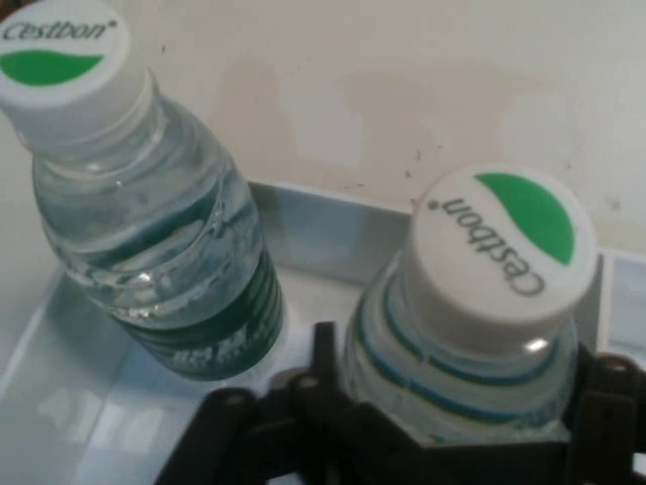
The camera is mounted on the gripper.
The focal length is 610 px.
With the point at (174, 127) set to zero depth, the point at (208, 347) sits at 2.5 inches.
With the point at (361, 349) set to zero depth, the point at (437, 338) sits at -1.0 inches.
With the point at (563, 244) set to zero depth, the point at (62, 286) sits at 4.9 inches.
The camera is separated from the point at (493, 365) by 4.7 inches.
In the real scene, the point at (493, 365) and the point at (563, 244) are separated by 1.1 inches, point to point.
